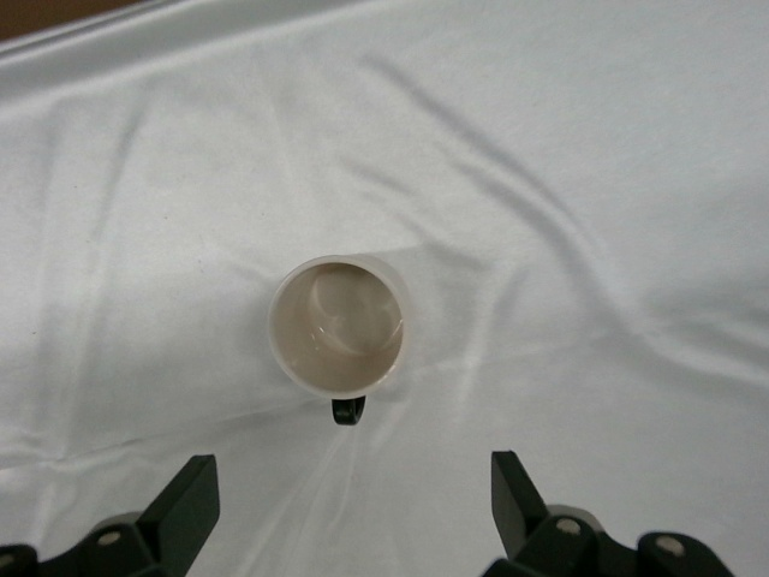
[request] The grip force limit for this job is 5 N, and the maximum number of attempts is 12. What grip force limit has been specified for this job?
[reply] 5 N
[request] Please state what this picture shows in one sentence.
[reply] The picture shows a mug with a pale interior and a dark handle on a wrinkled white cloth, with two black gripper fingers at the lower edge.
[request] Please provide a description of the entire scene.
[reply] A single mug, viewed from above, stands on a creased white cloth with its dark handle pointing toward the bottom of the image. Two black gripper fingers extend into view from the lower left and lower right. A small brown area is visible beyond the cloth in the upper left corner.
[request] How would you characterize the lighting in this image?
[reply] The lighting is soft and somewhat dim, with gentle shadows.
[request] Hey, is the white mug at pixel <338, 327> within 0.3 m of your fingertips right now?
[reply] yes
